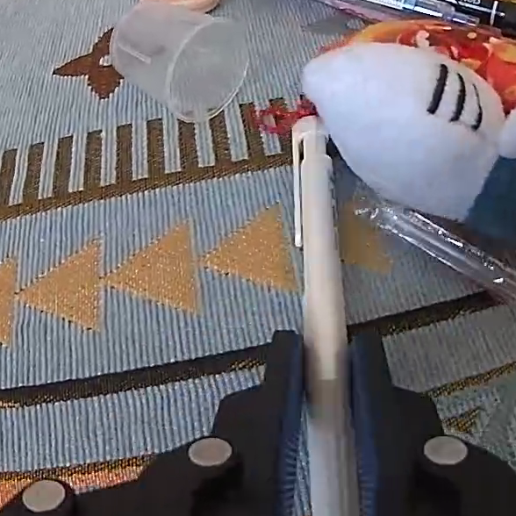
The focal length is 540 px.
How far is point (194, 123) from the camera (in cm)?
17.4
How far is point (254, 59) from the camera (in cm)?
19.6
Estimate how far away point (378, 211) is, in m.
0.16
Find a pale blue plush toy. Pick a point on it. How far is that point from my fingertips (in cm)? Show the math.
Where the fingertips would meet: pixel (324, 349), depth: about 13.1 cm
Pale blue plush toy: pixel (414, 121), depth: about 11.5 cm
Forward = object depth - fingertip depth = 11.5 - 13.1 = -1.6 cm
Right of the fingertips: about 2.0 cm
Down from the fingertips: about -5.4 cm
Total distance = sqrt(forward^2 + right^2 + down^2) = sqrt((-1.6)^2 + 2.0^2 + (-5.4)^2) = 6.0 cm
